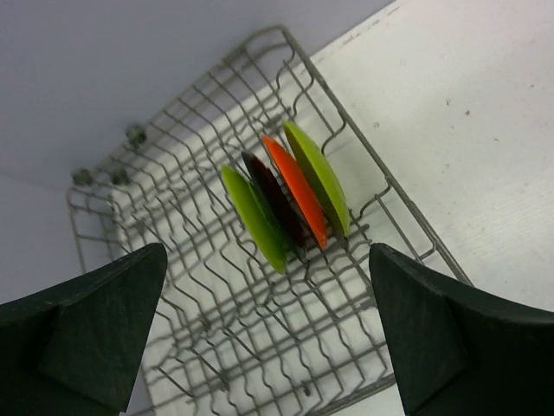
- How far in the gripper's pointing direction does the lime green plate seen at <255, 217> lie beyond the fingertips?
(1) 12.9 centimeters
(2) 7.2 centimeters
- 1
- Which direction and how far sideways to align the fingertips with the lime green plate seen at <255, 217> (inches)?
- Left by 0.7 inches
